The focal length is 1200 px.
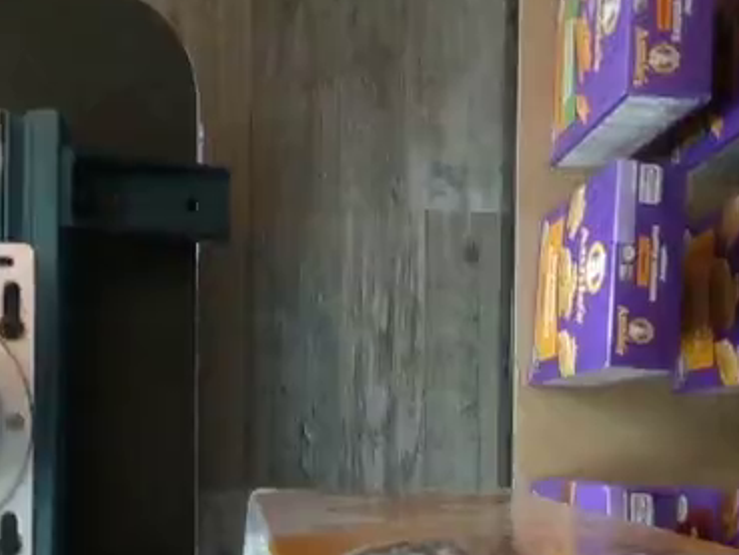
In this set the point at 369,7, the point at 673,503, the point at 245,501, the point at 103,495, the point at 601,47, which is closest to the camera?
the point at 103,495

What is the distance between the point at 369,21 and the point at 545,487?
0.45m

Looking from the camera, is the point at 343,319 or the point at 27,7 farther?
the point at 343,319

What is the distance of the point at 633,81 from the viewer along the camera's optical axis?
0.83m

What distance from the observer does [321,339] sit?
105.7cm

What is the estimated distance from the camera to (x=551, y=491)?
3.004 ft

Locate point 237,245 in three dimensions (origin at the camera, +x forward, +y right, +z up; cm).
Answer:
(106.2, -11.6, 2.8)

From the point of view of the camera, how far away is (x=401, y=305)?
107.0cm

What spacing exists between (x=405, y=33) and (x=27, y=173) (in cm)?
53.3

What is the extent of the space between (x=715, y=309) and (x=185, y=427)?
1.447ft

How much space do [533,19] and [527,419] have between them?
337 mm

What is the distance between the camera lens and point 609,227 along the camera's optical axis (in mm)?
823

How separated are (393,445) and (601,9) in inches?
15.63

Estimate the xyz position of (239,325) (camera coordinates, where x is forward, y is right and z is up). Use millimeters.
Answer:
(1050, -114, -42)

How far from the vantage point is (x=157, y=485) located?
693mm

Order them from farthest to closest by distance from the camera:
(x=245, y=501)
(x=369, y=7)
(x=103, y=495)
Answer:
(x=369, y=7), (x=245, y=501), (x=103, y=495)

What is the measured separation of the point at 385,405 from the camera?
41.48 inches

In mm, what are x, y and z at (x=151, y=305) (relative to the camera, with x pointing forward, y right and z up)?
(706, -129, -16)

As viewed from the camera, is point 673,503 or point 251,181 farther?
point 251,181

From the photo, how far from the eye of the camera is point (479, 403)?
1.06 m

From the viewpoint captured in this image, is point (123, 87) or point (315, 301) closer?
point (123, 87)

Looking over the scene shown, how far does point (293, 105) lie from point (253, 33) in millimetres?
74

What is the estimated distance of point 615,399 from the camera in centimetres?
99.9
